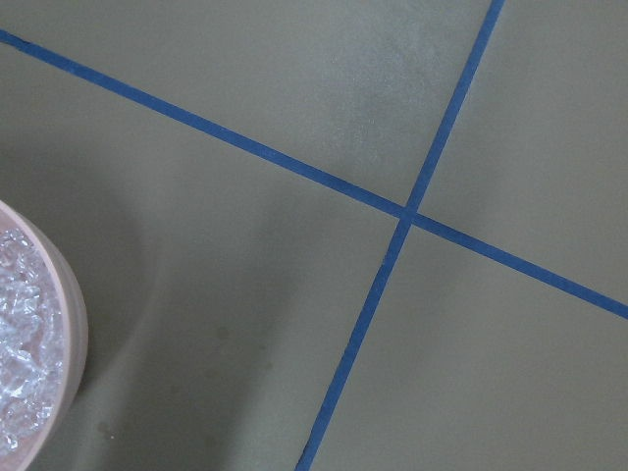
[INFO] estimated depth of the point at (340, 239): 35.6cm
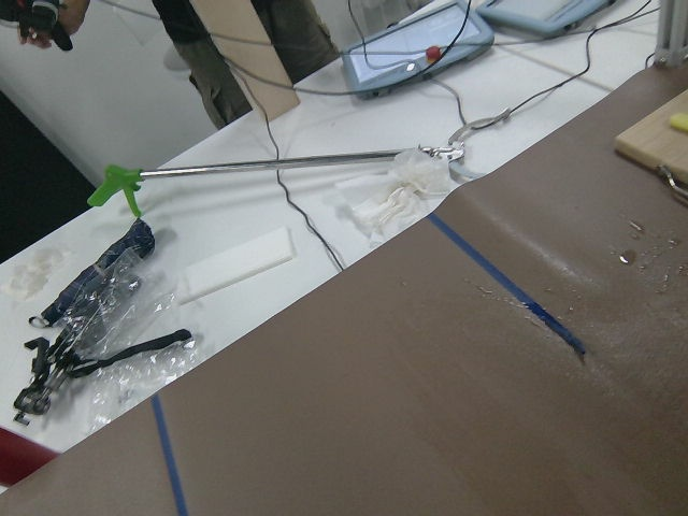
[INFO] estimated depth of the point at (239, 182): 100.1cm
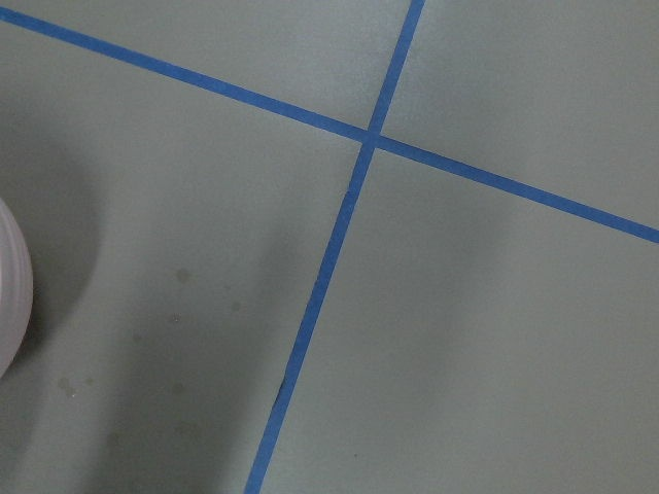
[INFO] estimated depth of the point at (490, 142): 36.5cm
